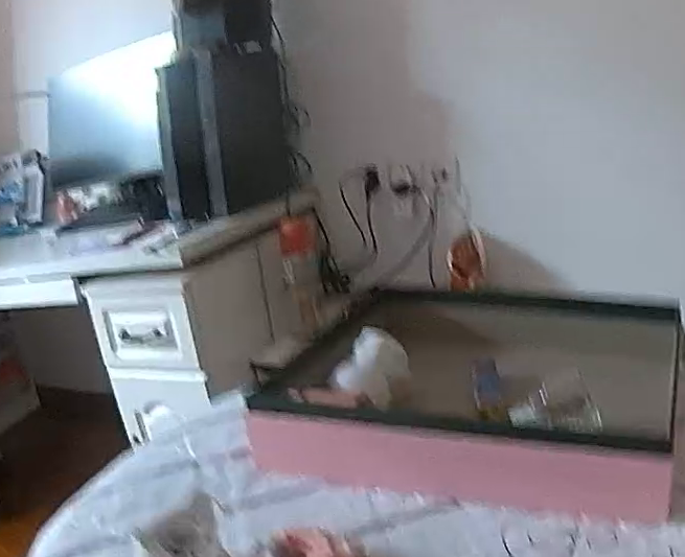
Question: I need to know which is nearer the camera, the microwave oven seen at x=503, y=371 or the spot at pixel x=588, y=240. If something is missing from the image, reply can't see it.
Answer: can't see it

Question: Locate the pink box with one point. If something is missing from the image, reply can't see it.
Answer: x=463, y=465

